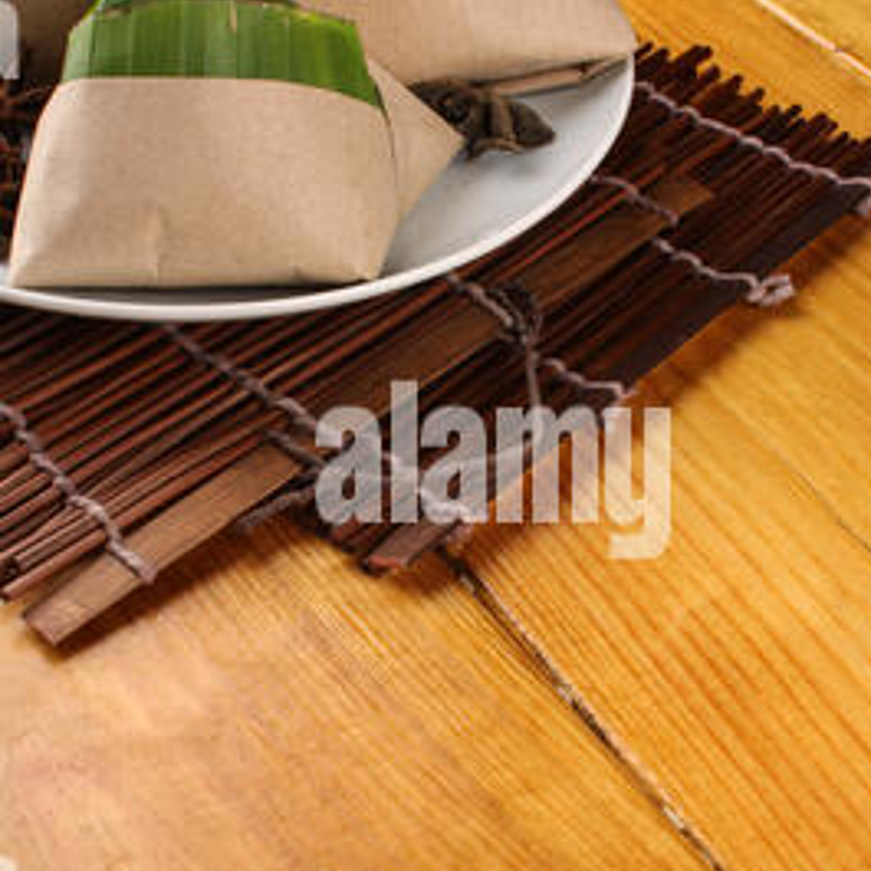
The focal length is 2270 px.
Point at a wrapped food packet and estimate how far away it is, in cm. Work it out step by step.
Position in the image: (218, 139)
Endpoints: (31, 152), (451, 129)
Size in the image = sqrt((451 - 31)**2 + (152 - 129)**2) = 421 px
Actual size ~ 10.2 cm
Distance = focal length * actual size / size in the image = 2270 * 10.2 / 421 = 55.0 cm
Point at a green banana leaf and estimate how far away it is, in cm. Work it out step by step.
Position in the image: (211, 27)
Endpoints: (90, 11), (363, 54)
Size in the image = sqrt((363 - 90)**2 + (54 - 11)**2) = 276 px
Actual size ~ 6.8 cm
Distance = focal length * actual size / size in the image = 2270 * 6.8 / 276 = 55.9 cm
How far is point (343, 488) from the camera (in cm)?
54.8
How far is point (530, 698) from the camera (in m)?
0.512
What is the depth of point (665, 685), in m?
0.515
